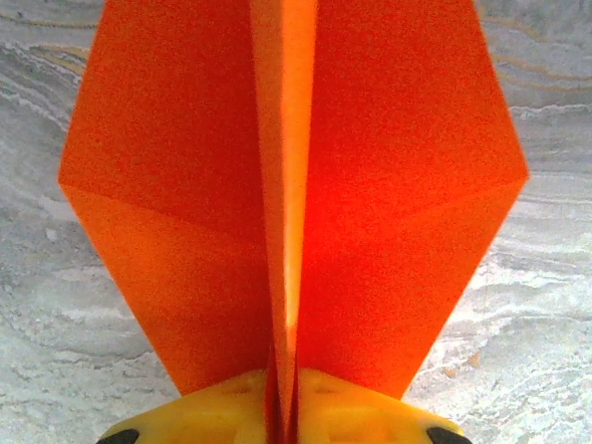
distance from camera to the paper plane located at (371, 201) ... 7.2 centimetres
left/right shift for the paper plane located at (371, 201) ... right: 1.6 centimetres
